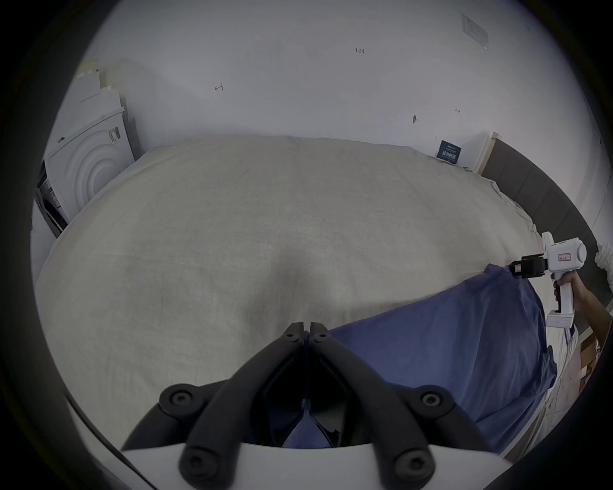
Q1. Point column 155, row 276 to point column 425, row 242, how far in centimetres? Roughly is fine.
A1. approximately 47 centimeters

Q2. how far between point column 428, row 177 and point column 394, row 364
Use centimetres. Roughly is fine.
A2. approximately 62 centimeters

Q3. I'm checking: point column 152, row 270 further than 10 centimeters from the camera? (Y/N)
A3. Y

Q4. How much farther off is point column 428, row 177 than point column 409, row 365 in centimetres? Roughly is fine.
A4. approximately 37 centimeters

